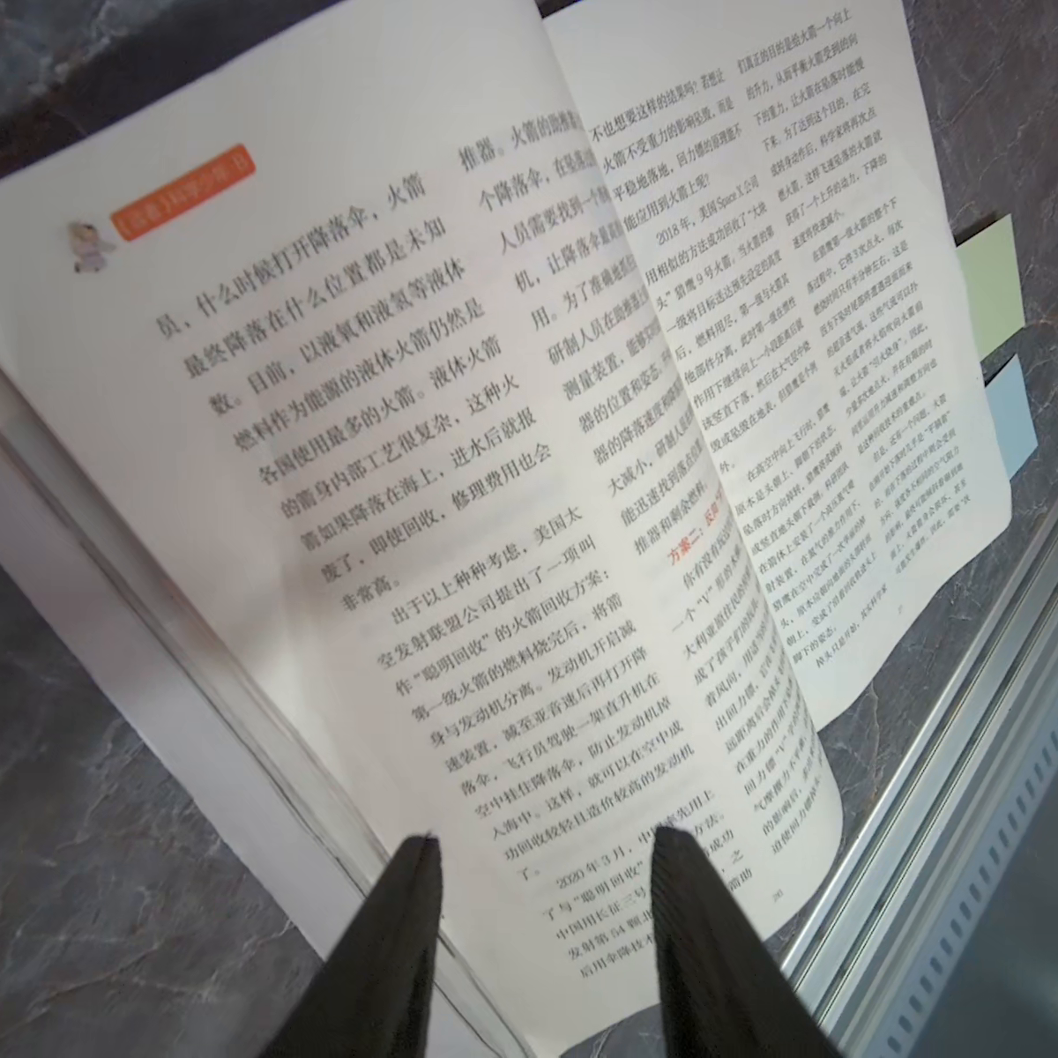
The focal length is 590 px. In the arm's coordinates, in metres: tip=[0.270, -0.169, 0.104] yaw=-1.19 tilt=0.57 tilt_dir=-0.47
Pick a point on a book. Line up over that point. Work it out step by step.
Book: at (468, 354)
Where the gripper would land: (435, 701)
Error right in the picture ≈ 0.004 m
Error up in the picture ≈ 0.082 m
Picture right, in the arm's axes = (cos(yaw), sin(yaw)) = (cos(-1.19), sin(-1.19)) = (0.372, -0.928)
Picture up, in the arm's axes = (-sin(yaw), cos(yaw)) = (0.928, 0.372)
Move = error right * picture right + error up * picture up = 0.004 * (0.372, -0.928) + 0.082 * (0.928, 0.372) = (0.078, 0.027) m
Target = tip + move = (0.270, -0.169) + (0.078, 0.027) = (0.348, -0.142) m
Length of the move = sqrt(0.078^2 + 0.027^2) = 0.083 m
Lined up before moving (within 0.02 m)? 0.083 >= 0.02, so no
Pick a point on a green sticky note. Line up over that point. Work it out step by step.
Green sticky note: at (986, 251)
Where the gripper would land: (435, 701)
Error right in the picture ≈ 0.276 m
Error up in the picture ≈ 0.150 m
Picture right, in the arm's axes = (cos(yaw), sin(yaw)) = (cos(-1.19), sin(-1.19)) = (0.372, -0.928)
Picture up, in the arm's axes = (-sin(yaw), cos(yaw)) = (0.928, 0.372)
Move = error right * picture right + error up * picture up = 0.276 * (0.372, -0.928) + 0.150 * (0.928, 0.372) = (0.242, -0.200) m
Target = tip + move = (0.270, -0.169) + (0.242, -0.200) = (0.512, -0.369) m
Length of the move = sqrt(0.242^2 + (-0.200)^2) = 0.314 m
Lined up before moving (within 0.02 m)? 0.314 >= 0.02, so no
